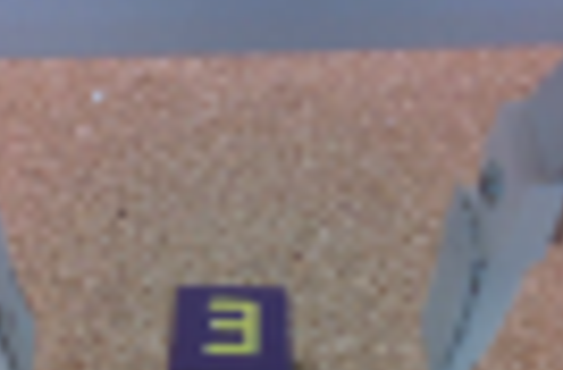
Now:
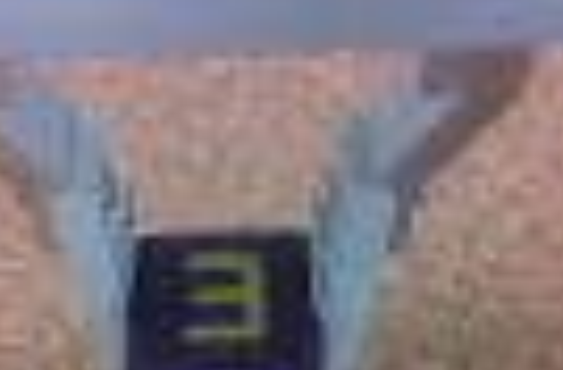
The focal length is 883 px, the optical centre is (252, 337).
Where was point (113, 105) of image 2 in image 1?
[123, 135]
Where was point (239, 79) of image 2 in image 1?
[222, 123]
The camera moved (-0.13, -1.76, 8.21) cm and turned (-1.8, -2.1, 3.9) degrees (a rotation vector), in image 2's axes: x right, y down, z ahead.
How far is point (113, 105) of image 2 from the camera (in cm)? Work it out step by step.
In image 1: (123, 135)
Lens distortion: small
Corrected for the turn = (123, 135) rotated by (1.8, 2.1, -3.9) degrees = (141, 115)
Disparity in x = 141 - 113 = 28 px
Pixels from centre = 141 - 252 = -111 px
Depth = (focal length × move right - pixels from centre × move ahead) / disparity = (883 × (-0.13) - (-111) × 8.21) / 28 = (-114.79 - (-911.31)) / 28 = 796.52 / 28 = 28.4 cm
